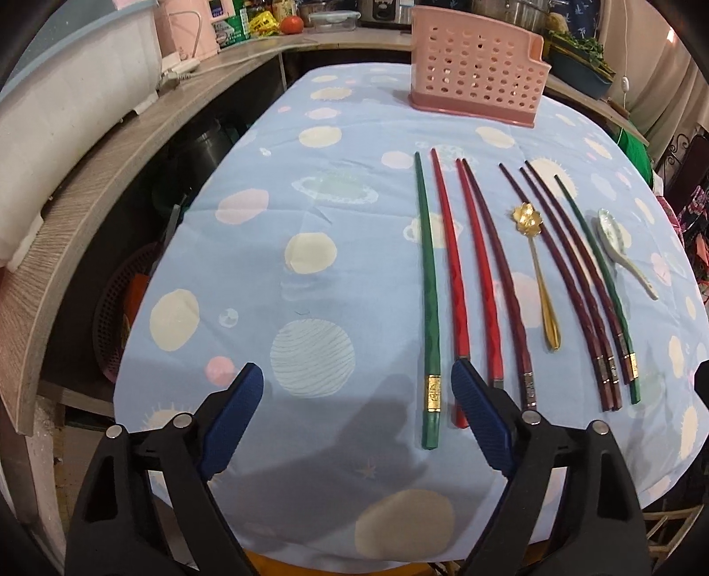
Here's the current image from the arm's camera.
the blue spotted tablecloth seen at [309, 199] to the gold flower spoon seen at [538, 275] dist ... 18 centimeters
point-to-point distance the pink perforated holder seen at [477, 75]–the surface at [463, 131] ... 9 centimeters
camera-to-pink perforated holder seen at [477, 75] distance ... 23 centimeters
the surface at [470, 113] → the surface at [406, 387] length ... 33 centimeters
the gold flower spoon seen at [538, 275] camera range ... 16 centimeters
